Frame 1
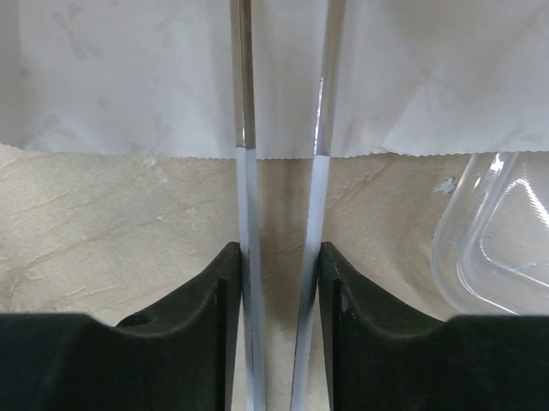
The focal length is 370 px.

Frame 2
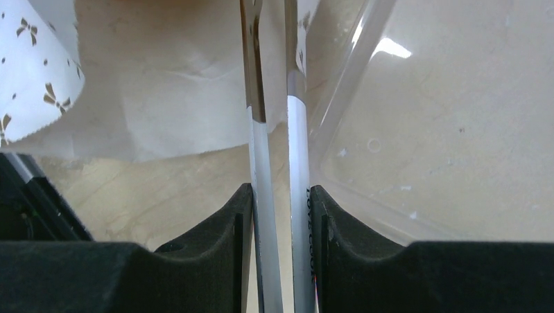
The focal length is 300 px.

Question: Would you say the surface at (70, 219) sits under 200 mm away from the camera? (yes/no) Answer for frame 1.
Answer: yes

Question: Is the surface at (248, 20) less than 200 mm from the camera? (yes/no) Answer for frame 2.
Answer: yes

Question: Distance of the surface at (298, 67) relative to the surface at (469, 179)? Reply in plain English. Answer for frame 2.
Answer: The vector from the surface at (469, 179) to the surface at (298, 67) has a length of 159 mm.

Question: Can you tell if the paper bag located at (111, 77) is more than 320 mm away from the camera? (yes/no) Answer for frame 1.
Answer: no

